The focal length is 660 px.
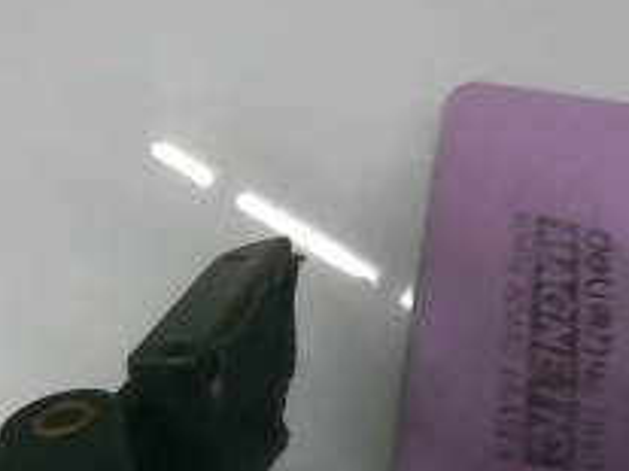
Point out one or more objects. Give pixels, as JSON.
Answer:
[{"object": "purple eraser", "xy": [545, 375]}]

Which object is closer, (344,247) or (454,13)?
(344,247)

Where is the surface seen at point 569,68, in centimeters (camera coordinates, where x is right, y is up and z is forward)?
(7.2, 4.8, 17.9)

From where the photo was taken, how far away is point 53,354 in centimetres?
15.0

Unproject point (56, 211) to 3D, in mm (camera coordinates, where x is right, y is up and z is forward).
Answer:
(-59, 6, 166)

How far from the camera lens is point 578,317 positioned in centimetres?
9.8

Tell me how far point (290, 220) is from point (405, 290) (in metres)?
0.033

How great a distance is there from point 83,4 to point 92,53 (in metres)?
0.019

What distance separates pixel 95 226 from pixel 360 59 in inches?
3.19

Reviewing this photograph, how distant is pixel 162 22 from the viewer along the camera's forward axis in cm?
19.4

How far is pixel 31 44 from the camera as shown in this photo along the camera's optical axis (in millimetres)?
192

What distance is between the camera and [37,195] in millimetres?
169

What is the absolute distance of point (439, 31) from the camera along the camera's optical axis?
0.188 metres

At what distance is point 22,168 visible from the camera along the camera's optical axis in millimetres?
173

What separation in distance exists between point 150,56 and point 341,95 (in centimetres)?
5.3

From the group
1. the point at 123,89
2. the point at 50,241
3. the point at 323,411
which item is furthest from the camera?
the point at 123,89

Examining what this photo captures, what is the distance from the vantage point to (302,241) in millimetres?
159

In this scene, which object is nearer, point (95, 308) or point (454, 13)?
point (95, 308)
